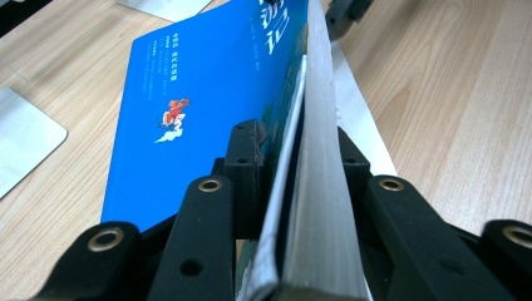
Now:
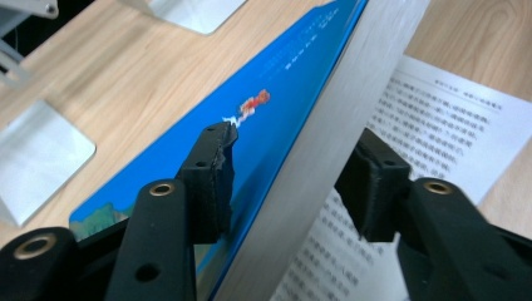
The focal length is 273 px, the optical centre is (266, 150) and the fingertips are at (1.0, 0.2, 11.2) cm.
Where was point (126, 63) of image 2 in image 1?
[99, 51]
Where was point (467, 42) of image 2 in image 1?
[424, 30]
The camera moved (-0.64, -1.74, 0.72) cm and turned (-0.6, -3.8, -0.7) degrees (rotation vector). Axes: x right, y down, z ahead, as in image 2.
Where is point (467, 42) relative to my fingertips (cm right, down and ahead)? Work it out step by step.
In image 1: (424, 30)
Lens distortion: small
Corrected for the turn = (424, 30) rotated by (0.6, 3.8, 0.7) degrees = (452, 24)
Shift in y = 24 - 42 = -18 px
Pixels from centre = 24 - 150 = -126 px
Depth = (focal length · move down - pixels from centre · move ahead) / shift = (273 · (-1.74) - (-126) · 0.72) / (-18) = (-475.02 - (-90.72)) / (-18) = -384.3 / (-18) = 21.4 cm
Right of the camera ≈ 16.0 cm
Down from the camera ≈ -8.6 cm
From the fingertips = (right, down, depth) - fingertips = (16.0, -8.6, 21.4) - (1.0, 0.2, 11.2) = (15.0, -8.8, 10.2) cm
Between the fingers? no
